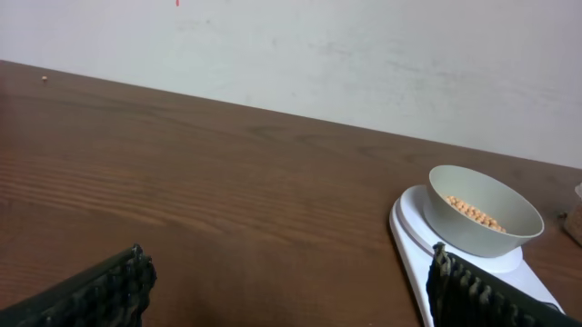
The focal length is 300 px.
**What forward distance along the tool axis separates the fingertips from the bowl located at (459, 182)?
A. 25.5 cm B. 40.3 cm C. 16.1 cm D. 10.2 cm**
A.

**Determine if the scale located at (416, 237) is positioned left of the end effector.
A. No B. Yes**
A.

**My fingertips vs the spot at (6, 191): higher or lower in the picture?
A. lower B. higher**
A.

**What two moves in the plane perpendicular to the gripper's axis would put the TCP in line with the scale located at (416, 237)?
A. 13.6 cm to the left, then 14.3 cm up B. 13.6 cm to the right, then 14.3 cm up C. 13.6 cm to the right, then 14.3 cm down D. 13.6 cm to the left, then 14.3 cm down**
C.

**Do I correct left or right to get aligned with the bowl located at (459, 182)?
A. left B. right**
B.

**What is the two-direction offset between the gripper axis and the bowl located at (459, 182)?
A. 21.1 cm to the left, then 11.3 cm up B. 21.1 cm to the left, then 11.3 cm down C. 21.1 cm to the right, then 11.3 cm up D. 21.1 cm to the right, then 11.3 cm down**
D.

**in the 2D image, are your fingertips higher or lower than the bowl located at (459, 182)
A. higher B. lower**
B.

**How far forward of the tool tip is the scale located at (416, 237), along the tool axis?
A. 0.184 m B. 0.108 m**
A.

